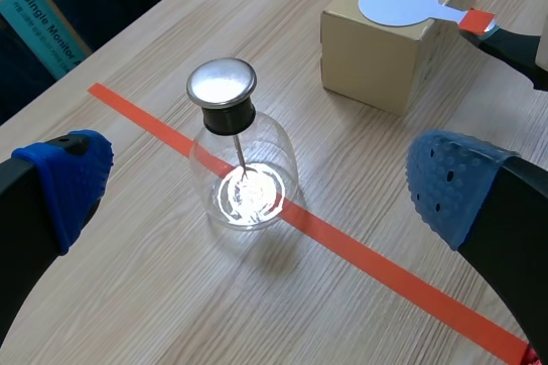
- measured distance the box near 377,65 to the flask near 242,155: 172 mm
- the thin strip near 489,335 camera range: 278 mm
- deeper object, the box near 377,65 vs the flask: The box
